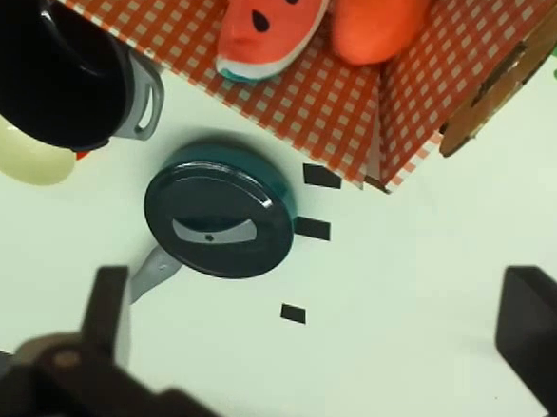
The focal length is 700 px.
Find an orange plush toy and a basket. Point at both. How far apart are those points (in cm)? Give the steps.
Orange plush toy: at (380, 12), depth ~ 35.9 cm
Basket: at (173, 0), depth ~ 38.5 cm
Gap across the image ~ 10.8 cm
Depth gap = 38.5 - 35.9 = 2.6 cm
Total distance = sqrt(gap across the image**2 + depth gap**2) = sqrt(10.8**2 + 2.6**2) = 11.1 cm
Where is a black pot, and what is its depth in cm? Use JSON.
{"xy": [45, 60], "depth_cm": 47.2}
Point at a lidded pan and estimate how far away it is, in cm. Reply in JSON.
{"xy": [220, 211], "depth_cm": 50.2}
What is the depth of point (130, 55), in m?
0.39
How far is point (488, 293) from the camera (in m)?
0.51
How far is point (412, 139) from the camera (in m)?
0.36
